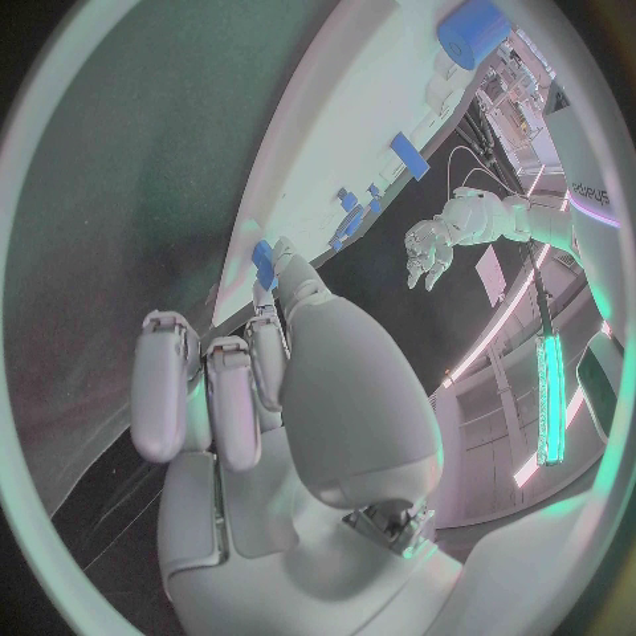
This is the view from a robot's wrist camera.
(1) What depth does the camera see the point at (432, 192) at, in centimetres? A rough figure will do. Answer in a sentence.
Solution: The point at (432, 192) lies at roughly 66 cm from the camera.
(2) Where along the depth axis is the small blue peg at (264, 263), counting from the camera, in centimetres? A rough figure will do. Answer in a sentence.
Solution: The small blue peg at (264, 263) appears at a camera distance of 12 cm.
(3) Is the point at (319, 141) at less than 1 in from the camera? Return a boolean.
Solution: False
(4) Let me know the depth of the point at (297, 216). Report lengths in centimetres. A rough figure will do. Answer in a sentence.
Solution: The range from the camera to the point at (297, 216) is 11 cm.
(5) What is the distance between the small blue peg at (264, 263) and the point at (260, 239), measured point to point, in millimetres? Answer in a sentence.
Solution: The actual distance between the small blue peg at (264, 263) and the point at (260, 239) is close to 15 mm.
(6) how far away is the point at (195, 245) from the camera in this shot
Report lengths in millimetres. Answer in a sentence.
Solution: The point at (195, 245) has a depth from the camera of 80 mm.
